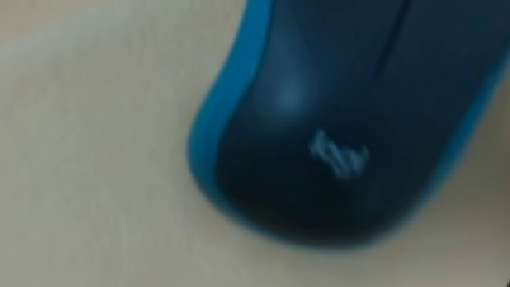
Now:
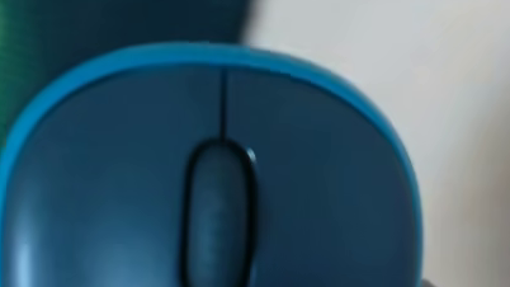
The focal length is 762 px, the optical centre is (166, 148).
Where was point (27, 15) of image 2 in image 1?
out of view
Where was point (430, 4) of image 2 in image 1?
out of view
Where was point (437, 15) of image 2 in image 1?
out of view
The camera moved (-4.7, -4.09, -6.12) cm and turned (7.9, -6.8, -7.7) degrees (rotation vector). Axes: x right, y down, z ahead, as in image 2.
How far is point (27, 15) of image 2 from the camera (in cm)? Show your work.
Same point in image 1: out of view, so can't triangulate
Estimated depth ≈ 25.6 cm
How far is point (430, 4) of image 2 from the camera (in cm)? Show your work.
Same point in image 1: out of view, so can't triangulate
Estimated depth ≈ 23.1 cm
